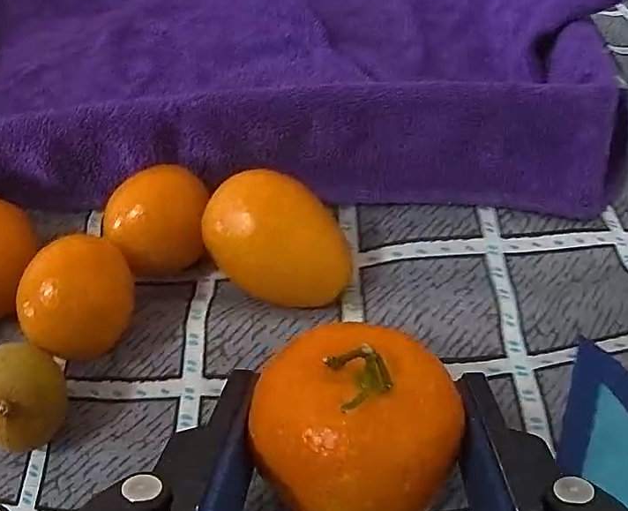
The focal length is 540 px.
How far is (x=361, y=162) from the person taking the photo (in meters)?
0.156

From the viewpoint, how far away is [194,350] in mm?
139

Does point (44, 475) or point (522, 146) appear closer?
point (44, 475)

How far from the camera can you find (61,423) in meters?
0.121

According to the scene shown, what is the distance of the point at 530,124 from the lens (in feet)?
0.470

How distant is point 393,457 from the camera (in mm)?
88

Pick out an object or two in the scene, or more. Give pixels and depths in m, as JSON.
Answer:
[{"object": "oval orange fruit", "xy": [278, 250], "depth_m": 0.132}, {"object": "purple towel", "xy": [258, 71], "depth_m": 0.215}, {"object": "greenish fruit", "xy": [20, 396], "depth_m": 0.112}, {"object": "stemmed orange", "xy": [356, 427], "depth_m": 0.089}]

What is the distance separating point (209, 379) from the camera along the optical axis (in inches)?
5.27

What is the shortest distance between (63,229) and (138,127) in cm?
4.7

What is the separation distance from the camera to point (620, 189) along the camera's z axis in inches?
6.24

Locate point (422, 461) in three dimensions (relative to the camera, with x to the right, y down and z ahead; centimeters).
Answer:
(1.8, 3.6, 8.9)

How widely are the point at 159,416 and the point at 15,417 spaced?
1.44 inches

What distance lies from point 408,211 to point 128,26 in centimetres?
19.7

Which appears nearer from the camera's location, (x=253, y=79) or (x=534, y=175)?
(x=534, y=175)

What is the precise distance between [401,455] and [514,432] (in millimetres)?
21

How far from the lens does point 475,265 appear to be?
5.82 inches

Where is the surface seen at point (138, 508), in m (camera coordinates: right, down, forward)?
(-0.027, 0.038, 0.073)
